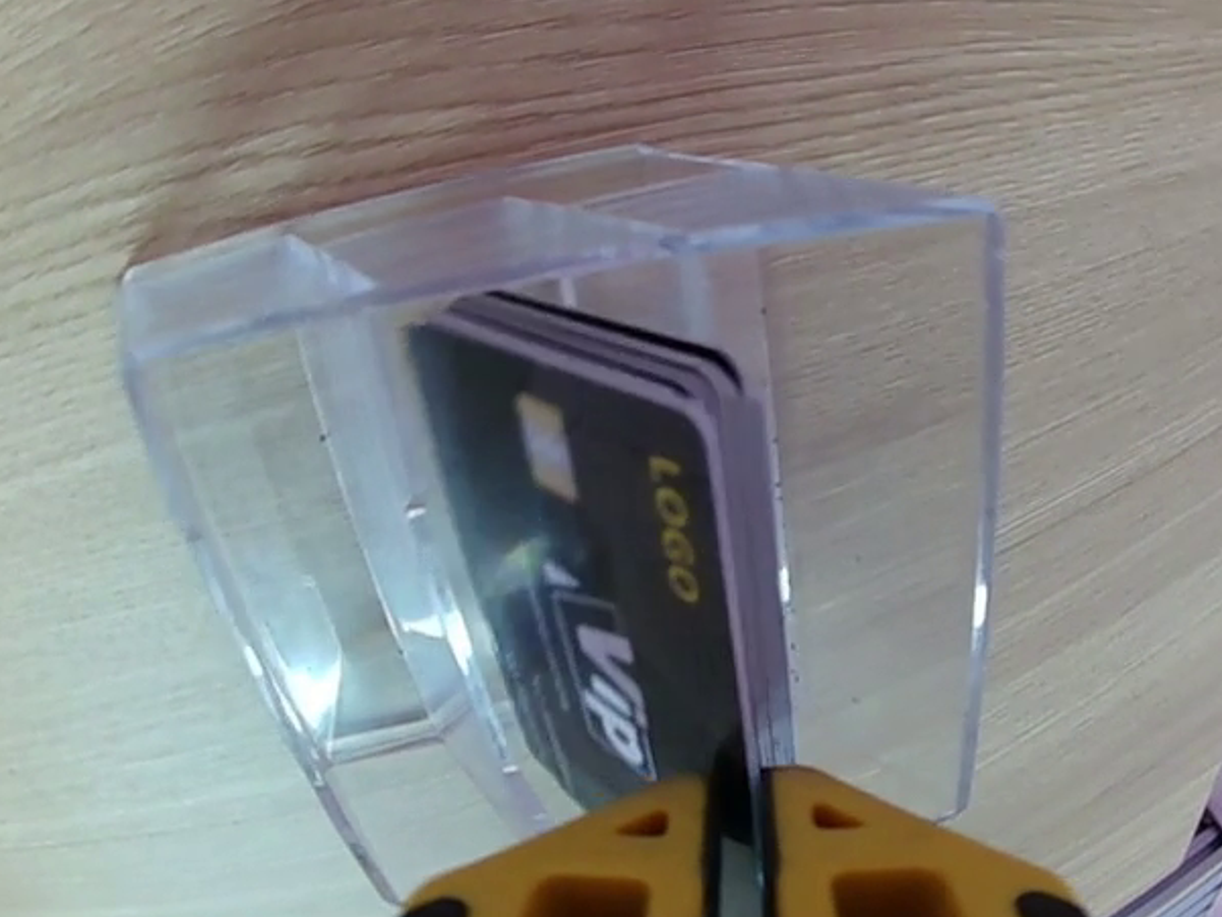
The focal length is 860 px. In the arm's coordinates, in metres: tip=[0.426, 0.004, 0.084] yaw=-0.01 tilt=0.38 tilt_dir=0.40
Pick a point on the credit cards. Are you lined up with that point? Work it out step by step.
Credit cards: at (590, 554)
Spot straight below the gripper: (597, 519)
Offset right in the image ~ -0.011 m
Offset up in the image ~ 0.025 m (measured parallel to the ground, though from here the point appears below the landing spot)
Image right, in the arm's axes = (cos(yaw), sin(yaw)) = (cos(-0.01), sin(-0.01)) = (1.000, -0.010)
Image up, in the arm's axes = (-sin(yaw), cos(yaw)) = (0.010, 1.000)
Move = offset right * image right + offset up * image up = -0.011 * (1.000, -0.010) + 0.025 * (0.010, 1.000) = (-0.011, 0.025) m
Goal = tip + move = (0.426, 0.004) + (-0.011, 0.025) = (0.415, 0.029) m
Length of the move = sqrt((-0.011)**2 + 0.025**2) = 0.027 m
Lined up (within 0.02 m)? 0.027 >= 0.02, so no
